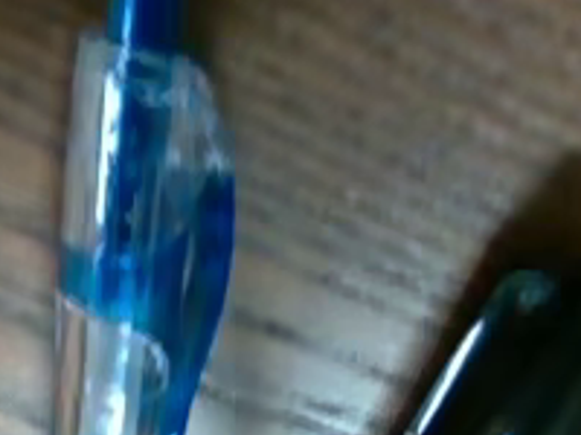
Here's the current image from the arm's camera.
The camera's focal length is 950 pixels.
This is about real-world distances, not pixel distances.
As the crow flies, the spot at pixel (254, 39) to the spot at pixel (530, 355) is 4.2 centimetres.
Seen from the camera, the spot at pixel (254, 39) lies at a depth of 8.9 centimetres.
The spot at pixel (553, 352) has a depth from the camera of 10.1 centimetres.
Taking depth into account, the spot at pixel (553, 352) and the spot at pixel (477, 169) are 2.0 centimetres apart.
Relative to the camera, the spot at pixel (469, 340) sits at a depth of 10.5 centimetres.
